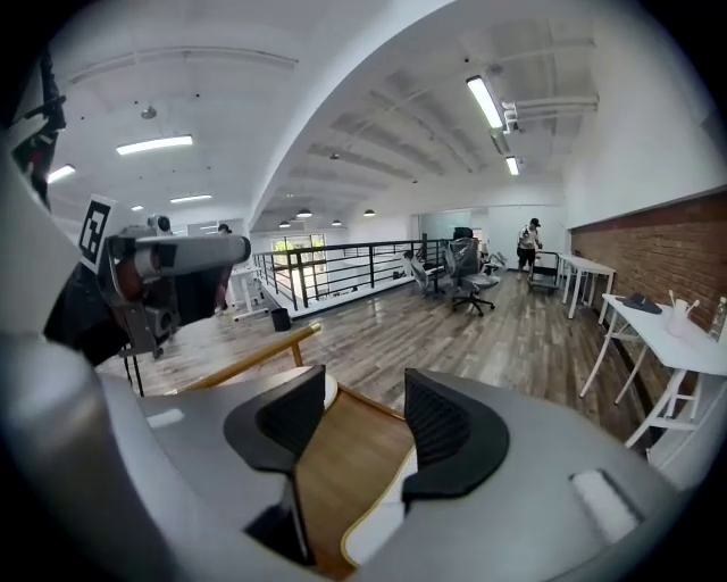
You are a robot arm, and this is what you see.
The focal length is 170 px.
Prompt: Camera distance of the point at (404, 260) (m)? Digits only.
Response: 3.01

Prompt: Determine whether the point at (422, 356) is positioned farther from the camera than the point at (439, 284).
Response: No

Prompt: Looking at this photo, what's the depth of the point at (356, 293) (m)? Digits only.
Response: 3.20

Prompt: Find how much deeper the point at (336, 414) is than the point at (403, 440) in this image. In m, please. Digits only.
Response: 0.07

